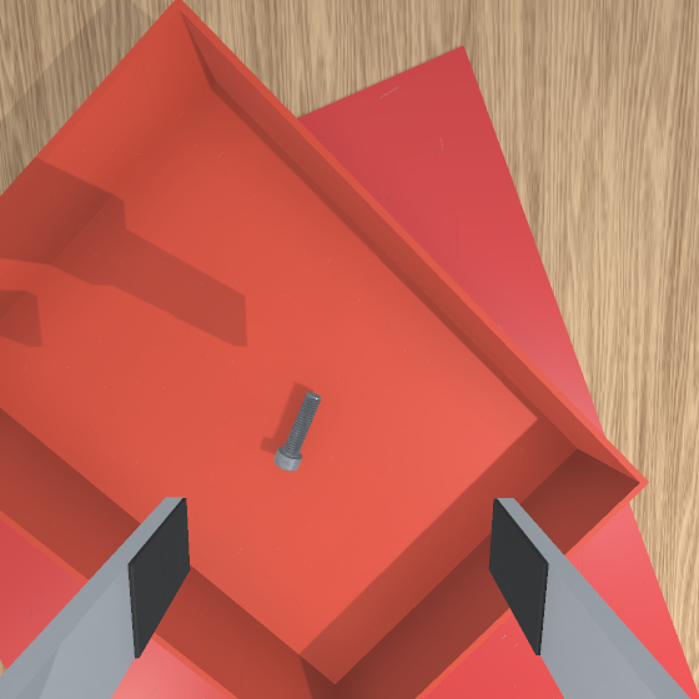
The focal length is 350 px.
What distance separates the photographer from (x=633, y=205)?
21.5 cm

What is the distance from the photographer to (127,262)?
20.1cm

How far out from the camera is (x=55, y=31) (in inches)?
7.58

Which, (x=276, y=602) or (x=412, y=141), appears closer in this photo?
(x=412, y=141)

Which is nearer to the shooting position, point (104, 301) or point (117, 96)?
point (117, 96)

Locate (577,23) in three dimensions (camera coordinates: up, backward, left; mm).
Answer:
(191, -203, -133)

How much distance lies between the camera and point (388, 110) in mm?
202

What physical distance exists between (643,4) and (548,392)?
23.7cm

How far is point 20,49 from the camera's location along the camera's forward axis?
0.632 feet

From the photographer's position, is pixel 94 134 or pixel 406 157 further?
pixel 406 157

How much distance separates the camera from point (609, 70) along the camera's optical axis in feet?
0.678

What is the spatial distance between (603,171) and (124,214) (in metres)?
0.286

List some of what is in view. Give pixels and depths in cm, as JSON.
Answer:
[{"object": "bolt", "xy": [291, 451], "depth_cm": 20.5}, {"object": "tray", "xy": [210, 361], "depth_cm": 20.9}]

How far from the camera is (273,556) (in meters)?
0.223

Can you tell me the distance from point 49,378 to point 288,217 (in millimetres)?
171

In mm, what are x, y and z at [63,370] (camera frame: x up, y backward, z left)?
(-12, -206, 169)

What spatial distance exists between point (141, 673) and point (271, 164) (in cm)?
33.5

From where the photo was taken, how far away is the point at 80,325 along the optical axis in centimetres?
20.4
